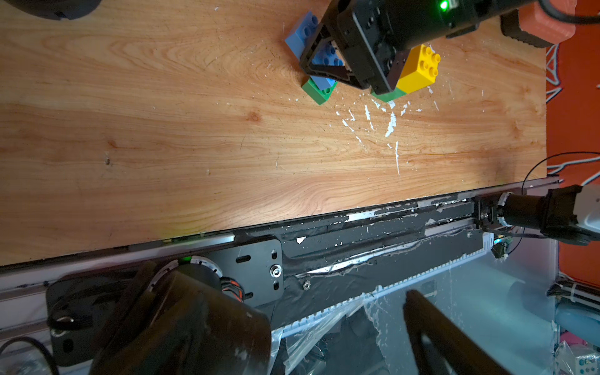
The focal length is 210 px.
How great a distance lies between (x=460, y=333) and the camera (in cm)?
6.9

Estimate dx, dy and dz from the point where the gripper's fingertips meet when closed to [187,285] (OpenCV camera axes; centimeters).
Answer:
(-7.7, 1.3, 4.3)

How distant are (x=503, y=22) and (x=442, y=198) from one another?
37.9cm

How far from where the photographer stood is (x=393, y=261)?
1.071 ft

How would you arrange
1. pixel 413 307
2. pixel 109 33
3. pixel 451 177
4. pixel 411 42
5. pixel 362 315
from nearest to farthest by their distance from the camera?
pixel 413 307, pixel 411 42, pixel 109 33, pixel 362 315, pixel 451 177

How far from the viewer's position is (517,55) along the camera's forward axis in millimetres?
464

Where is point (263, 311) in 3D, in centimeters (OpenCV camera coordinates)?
(-4.6, 13.9, 23.9)

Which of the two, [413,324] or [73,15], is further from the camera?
[73,15]

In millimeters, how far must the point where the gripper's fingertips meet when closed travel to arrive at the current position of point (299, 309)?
197

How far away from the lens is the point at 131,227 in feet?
0.634

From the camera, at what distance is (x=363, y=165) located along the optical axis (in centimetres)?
30.0

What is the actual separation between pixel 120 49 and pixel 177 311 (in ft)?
0.731

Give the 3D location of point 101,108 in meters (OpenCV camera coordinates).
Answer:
(-0.176, -0.059, 0.183)

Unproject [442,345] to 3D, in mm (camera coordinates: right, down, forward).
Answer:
(46, 50, 69)

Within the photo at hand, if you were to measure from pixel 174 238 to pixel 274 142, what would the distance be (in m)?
0.141

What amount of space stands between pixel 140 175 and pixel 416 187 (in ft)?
1.211

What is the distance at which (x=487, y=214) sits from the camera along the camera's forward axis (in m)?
0.413

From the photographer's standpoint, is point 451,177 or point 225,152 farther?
point 451,177

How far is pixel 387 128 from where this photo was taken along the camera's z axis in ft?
1.039

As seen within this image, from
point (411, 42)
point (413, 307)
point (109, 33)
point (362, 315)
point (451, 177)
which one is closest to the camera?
point (413, 307)

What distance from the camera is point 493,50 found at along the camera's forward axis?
16.76 inches

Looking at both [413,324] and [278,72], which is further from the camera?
[278,72]

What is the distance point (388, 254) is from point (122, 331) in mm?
311

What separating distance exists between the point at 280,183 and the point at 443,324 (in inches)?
7.81

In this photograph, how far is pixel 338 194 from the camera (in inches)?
11.17

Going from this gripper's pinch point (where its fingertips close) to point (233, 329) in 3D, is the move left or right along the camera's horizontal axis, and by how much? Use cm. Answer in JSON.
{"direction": "left", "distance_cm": 4.5}

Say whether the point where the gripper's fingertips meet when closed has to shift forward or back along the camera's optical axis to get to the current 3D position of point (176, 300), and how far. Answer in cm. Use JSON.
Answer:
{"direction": "forward", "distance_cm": 3.6}
